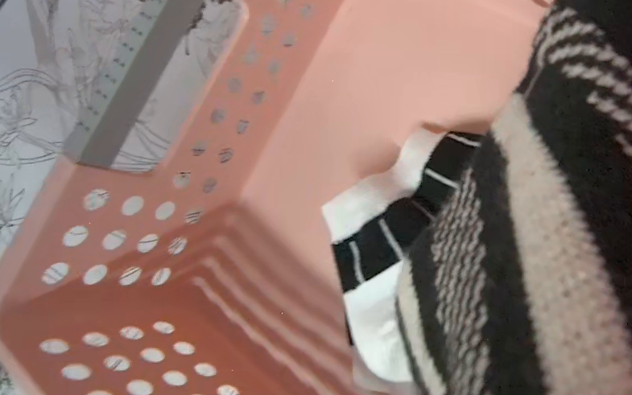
Query: Depth reading at the point at column 68, row 364? Give it in centimeters.
Result: 23.6 cm
Query: Let me know the depth of the point at column 239, row 131. Give it in centimeters.
Result: 27.3 cm
Query: Let me know the depth of the point at column 516, row 63. Give it in centimeters.
Result: 22.1 cm
Query: How far apart are the point at column 22, row 242 and the point at column 243, row 44 in real space, point to point? Give it in centimeters.
Result: 10.4 cm
Query: Could you work out the distance between the point at column 439, row 41 and the point at column 239, row 131? Give it in centimeters.
Result: 10.2 cm
Query: How far back from the point at column 22, row 242 is the point at column 317, row 96 along the optical axis? Give it in centimeters.
Result: 3.8 cm
Query: Quick one: depth of the point at column 243, row 44? Give it in centimeters.
Result: 24.9 cm
